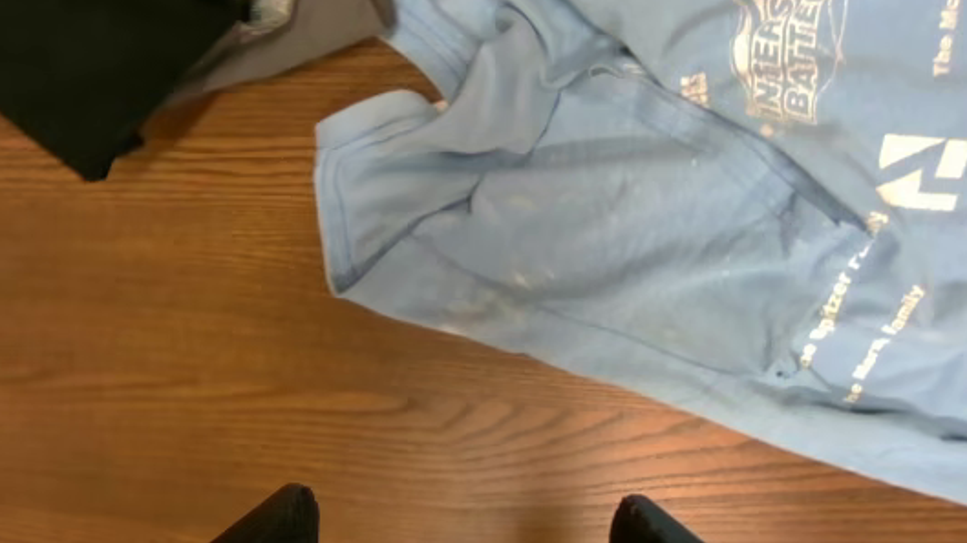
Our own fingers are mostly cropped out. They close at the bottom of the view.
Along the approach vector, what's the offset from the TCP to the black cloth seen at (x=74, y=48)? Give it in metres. about 0.220 m
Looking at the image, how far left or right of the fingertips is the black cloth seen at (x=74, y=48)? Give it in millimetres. left 179 mm
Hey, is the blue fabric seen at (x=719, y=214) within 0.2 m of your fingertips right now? nope
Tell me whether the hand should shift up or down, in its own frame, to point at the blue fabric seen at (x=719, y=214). down
